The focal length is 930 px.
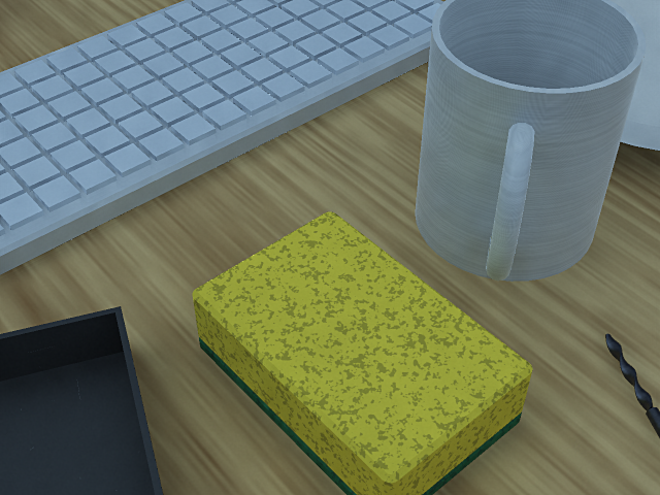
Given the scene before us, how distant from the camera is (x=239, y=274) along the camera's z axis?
370 mm

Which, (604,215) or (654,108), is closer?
(604,215)

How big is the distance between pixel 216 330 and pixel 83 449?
0.217 feet

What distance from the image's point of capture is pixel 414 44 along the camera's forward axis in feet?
1.73

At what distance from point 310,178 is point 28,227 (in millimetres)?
136

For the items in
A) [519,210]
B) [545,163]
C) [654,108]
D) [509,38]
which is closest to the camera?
[519,210]

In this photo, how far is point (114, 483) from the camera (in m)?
0.34

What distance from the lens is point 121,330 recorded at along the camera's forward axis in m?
0.36

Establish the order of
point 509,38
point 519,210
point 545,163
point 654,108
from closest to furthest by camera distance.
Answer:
point 519,210 < point 545,163 < point 509,38 < point 654,108

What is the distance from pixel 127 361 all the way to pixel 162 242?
3.74 inches

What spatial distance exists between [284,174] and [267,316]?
0.420ft

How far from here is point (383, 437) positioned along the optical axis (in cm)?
31.6

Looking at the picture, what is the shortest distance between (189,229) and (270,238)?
3.9 centimetres

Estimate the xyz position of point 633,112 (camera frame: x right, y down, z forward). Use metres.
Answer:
(0.162, -0.072, 0.497)

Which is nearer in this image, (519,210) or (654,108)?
(519,210)

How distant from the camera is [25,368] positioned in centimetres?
37.1

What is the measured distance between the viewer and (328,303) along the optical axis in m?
0.36

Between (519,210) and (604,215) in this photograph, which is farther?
(604,215)

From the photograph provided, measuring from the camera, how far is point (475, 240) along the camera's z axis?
404mm

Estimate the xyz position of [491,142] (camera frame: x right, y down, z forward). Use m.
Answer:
(0.063, -0.041, 0.366)

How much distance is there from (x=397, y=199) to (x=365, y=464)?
0.17 m

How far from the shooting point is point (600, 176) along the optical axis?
0.39m

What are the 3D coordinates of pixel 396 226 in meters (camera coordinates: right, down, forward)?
(0.031, -0.010, 0.440)
